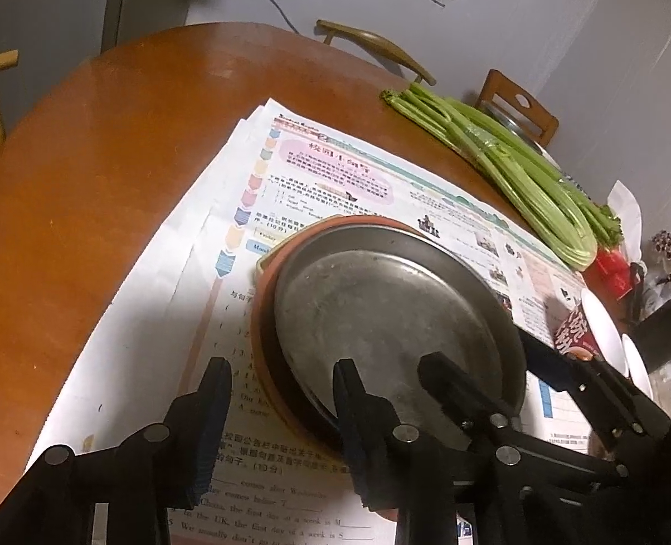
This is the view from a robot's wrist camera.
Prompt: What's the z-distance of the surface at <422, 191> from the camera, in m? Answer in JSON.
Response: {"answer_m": 0.339}

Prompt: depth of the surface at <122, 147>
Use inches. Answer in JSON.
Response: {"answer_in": 7.9}

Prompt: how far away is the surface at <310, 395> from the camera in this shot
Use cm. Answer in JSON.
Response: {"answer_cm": 12.5}

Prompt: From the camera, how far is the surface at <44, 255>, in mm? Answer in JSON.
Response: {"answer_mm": 133}

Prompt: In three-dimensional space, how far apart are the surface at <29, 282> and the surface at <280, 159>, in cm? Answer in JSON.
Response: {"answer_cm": 20.4}

